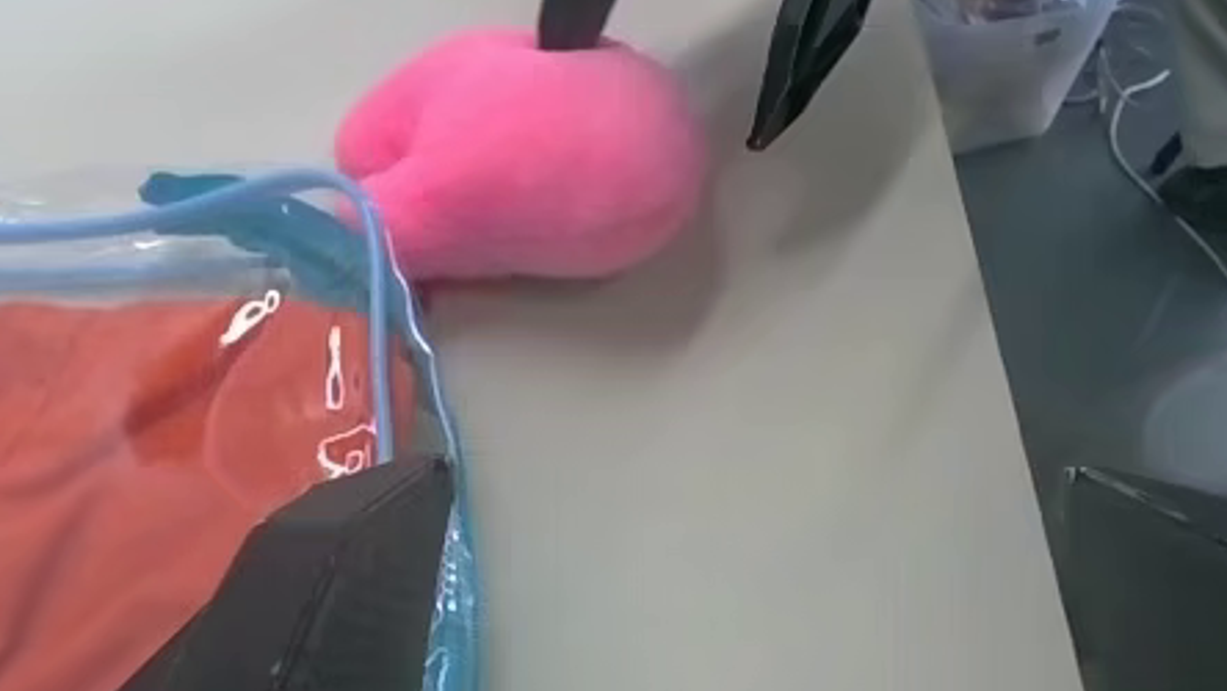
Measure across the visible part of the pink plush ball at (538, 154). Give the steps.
Physical span ≈ 9.2 cm
Endpoints: (338, 154), (706, 154)
Span in the image = 706 - 338 = 368 px
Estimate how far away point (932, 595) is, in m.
0.239
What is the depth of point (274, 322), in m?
0.246
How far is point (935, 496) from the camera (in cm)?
25.5
